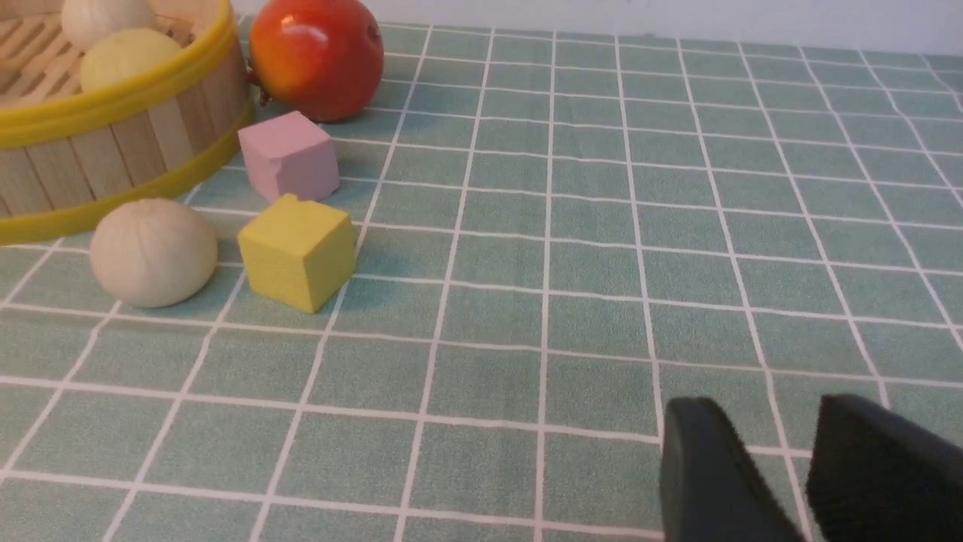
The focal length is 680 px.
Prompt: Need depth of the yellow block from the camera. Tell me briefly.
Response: Maybe 292 millimetres.

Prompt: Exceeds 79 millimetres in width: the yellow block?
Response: No

